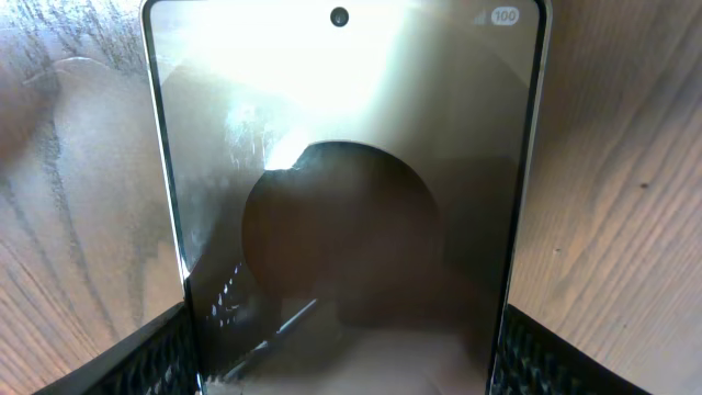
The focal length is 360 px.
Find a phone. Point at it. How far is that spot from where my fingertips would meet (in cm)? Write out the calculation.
Where the fingertips would meet: at (349, 324), depth ≈ 9.5 cm
Phone: at (347, 108), depth ≈ 7.4 cm
Forward = object depth - fingertip depth = 7.4 - 9.5 = -2.1 cm
Right of the fingertips ≈ 0.0 cm
Down from the fingertips ≈ -5.2 cm
Total distance = √(forward² + right² + down²) = √((-2.1)² + 0.0² + (-5.2)²) = 5.6 cm
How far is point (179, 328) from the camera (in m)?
0.080
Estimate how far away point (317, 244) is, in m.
0.082
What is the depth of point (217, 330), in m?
0.088
